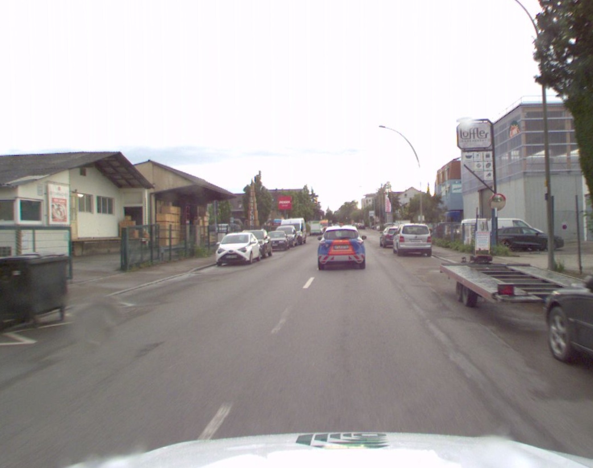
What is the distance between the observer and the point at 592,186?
1259 centimetres

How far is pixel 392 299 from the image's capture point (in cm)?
1116

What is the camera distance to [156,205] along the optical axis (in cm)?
4857

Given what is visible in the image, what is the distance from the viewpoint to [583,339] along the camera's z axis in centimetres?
543

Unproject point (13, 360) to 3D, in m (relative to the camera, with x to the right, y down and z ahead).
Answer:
(-3.61, 1.60, 7.40)

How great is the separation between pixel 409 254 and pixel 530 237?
7.99 m

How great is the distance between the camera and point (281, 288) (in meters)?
13.8

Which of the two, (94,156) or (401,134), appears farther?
(401,134)

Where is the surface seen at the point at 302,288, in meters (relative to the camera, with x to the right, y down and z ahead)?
(0.19, 1.33, 13.61)

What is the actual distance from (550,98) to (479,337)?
1106cm

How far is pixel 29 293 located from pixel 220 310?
329cm

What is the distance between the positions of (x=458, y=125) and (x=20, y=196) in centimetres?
2112

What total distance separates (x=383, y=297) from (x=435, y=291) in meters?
1.59

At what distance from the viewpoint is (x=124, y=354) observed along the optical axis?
7.27 metres

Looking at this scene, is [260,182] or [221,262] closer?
[221,262]

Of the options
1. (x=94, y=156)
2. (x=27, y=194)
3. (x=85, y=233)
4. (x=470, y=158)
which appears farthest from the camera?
(x=85, y=233)

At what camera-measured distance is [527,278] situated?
1040 centimetres

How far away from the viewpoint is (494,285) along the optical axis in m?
8.59

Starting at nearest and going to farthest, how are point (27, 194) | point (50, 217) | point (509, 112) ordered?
point (27, 194), point (50, 217), point (509, 112)

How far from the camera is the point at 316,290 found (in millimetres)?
13263

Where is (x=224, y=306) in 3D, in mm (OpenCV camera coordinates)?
(-1389, 1426, 11085)

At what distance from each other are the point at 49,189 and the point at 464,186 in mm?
58660
